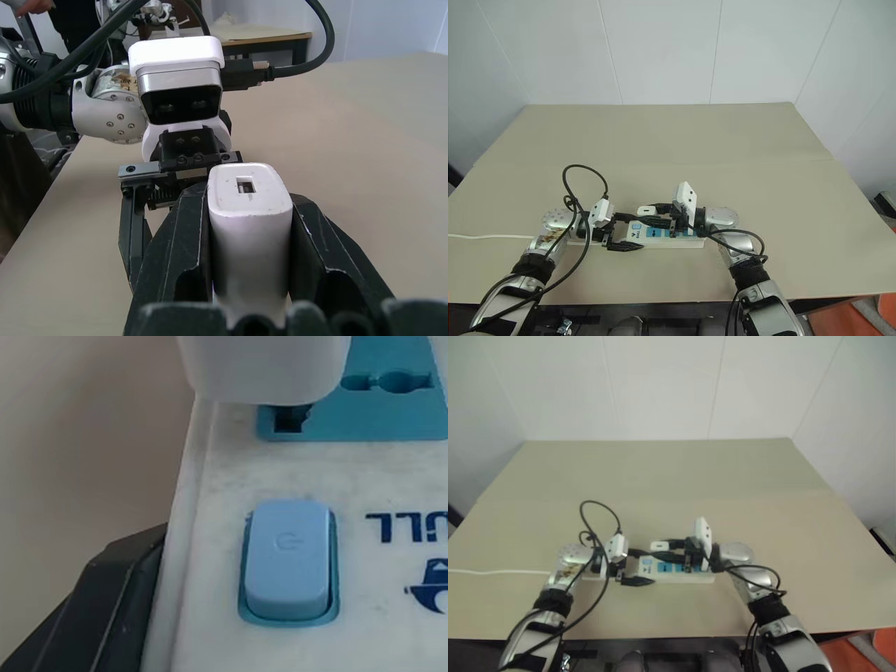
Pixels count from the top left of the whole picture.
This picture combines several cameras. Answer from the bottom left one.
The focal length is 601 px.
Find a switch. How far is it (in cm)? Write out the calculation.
Position in the image: (289, 563)
Edges: (242, 560), (335, 560)
Apparent span = 335 − 242 = 93 px
Actual span ≈ 1.2 cm
Distance = focal length × actual span ÷ apparent span = 601 × 1.2 ÷ 93 = 7.8 cm
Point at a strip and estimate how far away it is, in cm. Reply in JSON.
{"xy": [367, 589], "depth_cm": 7.8}
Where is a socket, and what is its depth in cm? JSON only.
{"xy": [360, 391], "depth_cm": 11.0}
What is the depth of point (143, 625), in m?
0.078
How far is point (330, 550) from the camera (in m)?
0.082
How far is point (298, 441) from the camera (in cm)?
10.2
